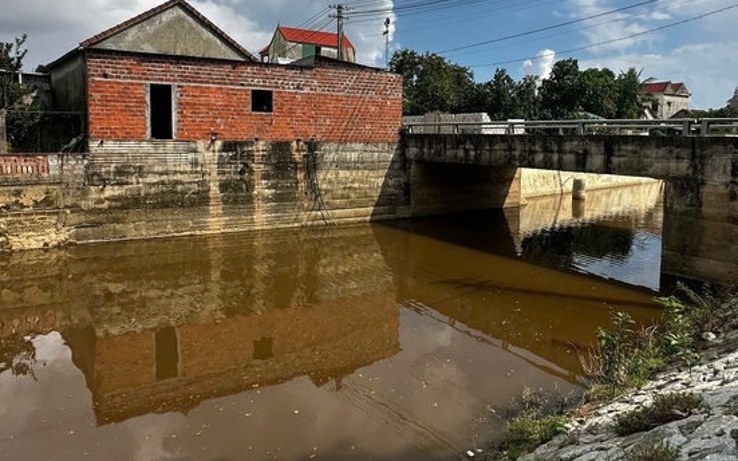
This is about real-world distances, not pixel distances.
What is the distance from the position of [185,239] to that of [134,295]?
5172 millimetres

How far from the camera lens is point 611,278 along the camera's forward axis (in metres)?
12.5

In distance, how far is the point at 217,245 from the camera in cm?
1620

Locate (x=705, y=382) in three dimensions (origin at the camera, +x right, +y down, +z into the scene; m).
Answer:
(3.09, 1.40, 4.94)

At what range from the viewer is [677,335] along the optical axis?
7.04m

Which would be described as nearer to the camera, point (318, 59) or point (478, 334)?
point (478, 334)

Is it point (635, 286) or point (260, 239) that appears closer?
point (635, 286)

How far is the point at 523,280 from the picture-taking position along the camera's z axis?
41.1 ft

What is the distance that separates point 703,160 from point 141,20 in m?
19.8

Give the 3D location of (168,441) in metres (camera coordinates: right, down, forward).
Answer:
(-2.19, 2.33, 6.34)

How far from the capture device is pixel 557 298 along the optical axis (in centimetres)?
1113

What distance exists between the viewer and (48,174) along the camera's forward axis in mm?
15342

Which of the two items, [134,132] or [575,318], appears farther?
[134,132]

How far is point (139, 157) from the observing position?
16.4 metres

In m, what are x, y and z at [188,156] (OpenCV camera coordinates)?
(-5.21, -2.15, 16.97)

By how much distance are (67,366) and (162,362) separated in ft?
4.33

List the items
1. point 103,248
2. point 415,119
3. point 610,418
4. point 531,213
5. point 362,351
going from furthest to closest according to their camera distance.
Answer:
point 415,119
point 531,213
point 103,248
point 362,351
point 610,418

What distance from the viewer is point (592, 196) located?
28.5 m

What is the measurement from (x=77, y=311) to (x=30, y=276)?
2950mm

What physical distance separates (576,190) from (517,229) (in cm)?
1032

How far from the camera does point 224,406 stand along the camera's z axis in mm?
7103

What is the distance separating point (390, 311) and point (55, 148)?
15989 mm

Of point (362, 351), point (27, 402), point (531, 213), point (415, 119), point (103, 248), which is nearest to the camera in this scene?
point (27, 402)
